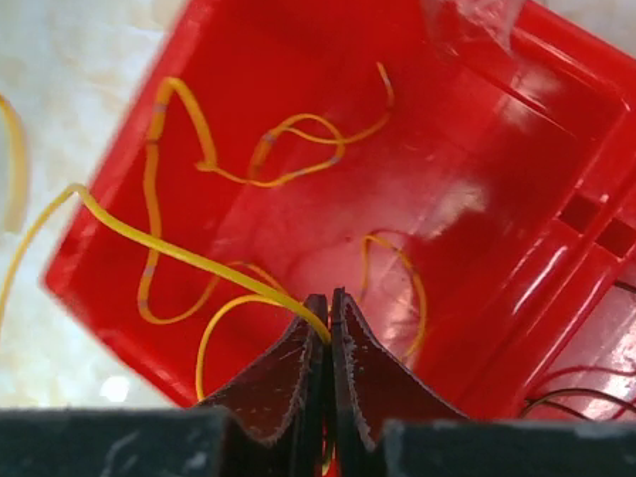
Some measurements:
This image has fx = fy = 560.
Of the spot at (x=90, y=128) and the spot at (x=418, y=100), which lies nearer to the camera?
(1) the spot at (x=90, y=128)
(2) the spot at (x=418, y=100)
Answer:
2
Quick check: how far is the spot at (x=317, y=291) from the spot at (x=616, y=60)?
(1) 2.8 inches
(2) 11.1 inches
(3) 5.6 inches
Answer:
3
Give me the depth of the spot at (x=598, y=261).
(1) 7.3 inches
(2) 4.8 inches
Answer:
2
